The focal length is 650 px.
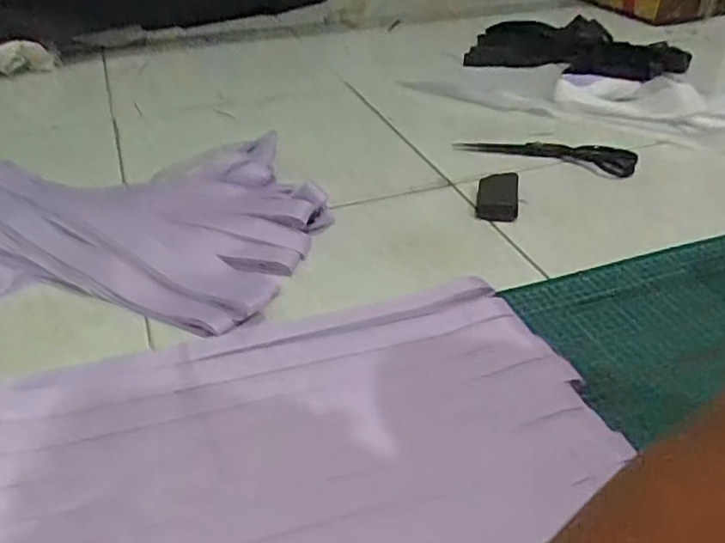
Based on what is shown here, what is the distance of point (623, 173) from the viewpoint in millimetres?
870

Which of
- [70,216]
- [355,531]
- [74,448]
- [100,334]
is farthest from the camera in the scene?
[70,216]

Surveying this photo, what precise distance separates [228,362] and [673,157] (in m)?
0.69

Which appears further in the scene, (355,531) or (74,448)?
(74,448)

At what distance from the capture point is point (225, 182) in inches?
30.82

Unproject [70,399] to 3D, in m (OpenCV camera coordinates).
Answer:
(-0.232, 0.102, 0.517)

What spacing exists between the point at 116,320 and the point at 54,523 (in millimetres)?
233

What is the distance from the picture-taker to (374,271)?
2.348ft

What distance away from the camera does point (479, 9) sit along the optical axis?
178.3cm

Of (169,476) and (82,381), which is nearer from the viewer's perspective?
(169,476)

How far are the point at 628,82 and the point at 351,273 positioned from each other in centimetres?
67.6

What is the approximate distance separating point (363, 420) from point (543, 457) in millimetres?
135

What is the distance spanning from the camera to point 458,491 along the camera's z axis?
442mm

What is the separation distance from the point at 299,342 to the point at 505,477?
0.21 metres

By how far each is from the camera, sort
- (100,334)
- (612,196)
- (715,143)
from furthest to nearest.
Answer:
(715,143)
(612,196)
(100,334)

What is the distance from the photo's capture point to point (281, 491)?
0.45 meters

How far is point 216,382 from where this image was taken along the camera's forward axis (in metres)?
0.53

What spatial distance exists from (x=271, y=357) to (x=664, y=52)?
40.08 inches

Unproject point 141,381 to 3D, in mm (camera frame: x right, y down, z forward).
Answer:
(-185, 92, 541)

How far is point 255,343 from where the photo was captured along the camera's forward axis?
570 mm

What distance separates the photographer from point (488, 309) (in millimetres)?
604

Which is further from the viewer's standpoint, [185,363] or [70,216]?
[70,216]

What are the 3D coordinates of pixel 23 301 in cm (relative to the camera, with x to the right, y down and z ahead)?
(-31.9, 2.8, 61.1)
